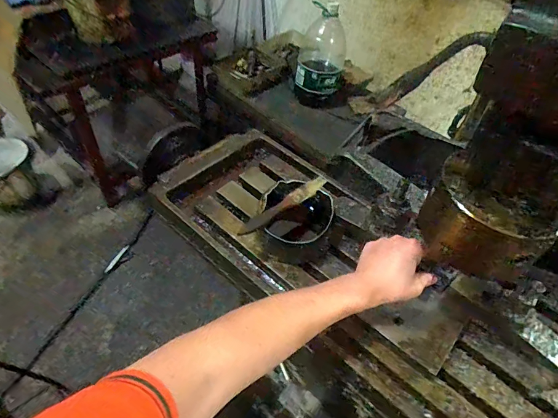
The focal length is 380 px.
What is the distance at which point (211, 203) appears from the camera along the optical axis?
0.605m

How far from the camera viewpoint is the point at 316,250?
0.546m

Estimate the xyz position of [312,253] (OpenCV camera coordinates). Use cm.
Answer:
(4.8, 6.3, 54.3)

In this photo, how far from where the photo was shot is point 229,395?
322 millimetres

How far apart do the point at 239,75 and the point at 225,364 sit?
158.5 cm

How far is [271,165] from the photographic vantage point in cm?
67.3

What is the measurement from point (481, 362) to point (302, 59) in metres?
1.267

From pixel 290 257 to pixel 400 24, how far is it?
141.0 centimetres

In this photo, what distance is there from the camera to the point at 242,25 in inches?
81.31

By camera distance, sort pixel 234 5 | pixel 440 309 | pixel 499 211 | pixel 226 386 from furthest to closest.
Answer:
pixel 234 5
pixel 440 309
pixel 499 211
pixel 226 386

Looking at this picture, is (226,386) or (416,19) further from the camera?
(416,19)

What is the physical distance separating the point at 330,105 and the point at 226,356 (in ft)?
4.607

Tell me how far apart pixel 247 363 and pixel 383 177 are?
16.17 inches

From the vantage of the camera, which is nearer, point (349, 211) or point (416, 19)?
point (349, 211)

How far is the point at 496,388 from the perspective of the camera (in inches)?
17.72

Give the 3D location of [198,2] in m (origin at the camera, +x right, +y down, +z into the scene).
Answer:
(-0.383, -0.980, 1.821)

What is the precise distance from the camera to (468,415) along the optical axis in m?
0.421

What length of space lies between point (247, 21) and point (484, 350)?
2.026 metres

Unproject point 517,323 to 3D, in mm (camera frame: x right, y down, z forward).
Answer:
(280, 135, 452)

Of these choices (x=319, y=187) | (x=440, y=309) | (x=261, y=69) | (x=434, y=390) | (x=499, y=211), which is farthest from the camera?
(x=261, y=69)

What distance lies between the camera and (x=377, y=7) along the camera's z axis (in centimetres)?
159.7

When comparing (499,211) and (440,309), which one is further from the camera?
(440,309)

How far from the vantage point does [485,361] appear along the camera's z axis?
47.4cm
